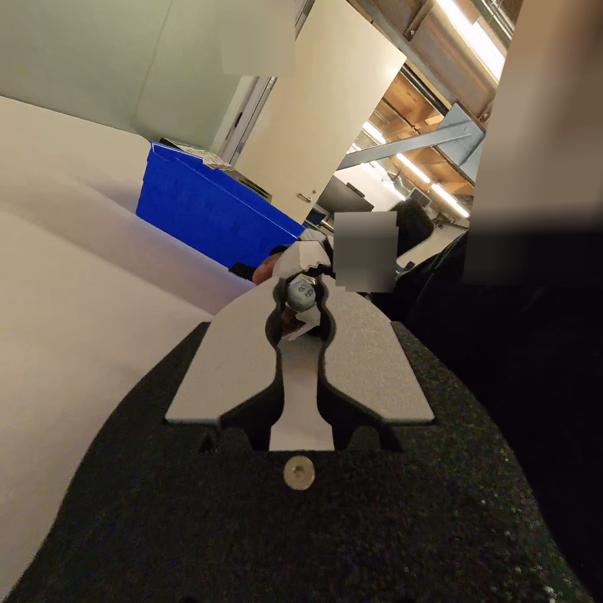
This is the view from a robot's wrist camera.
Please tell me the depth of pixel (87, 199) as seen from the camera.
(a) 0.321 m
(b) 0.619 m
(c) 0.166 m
(a) 0.321 m
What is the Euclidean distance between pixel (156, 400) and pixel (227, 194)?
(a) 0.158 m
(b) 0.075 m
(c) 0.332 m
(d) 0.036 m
(c) 0.332 m
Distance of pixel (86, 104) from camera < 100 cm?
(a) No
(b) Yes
(b) Yes
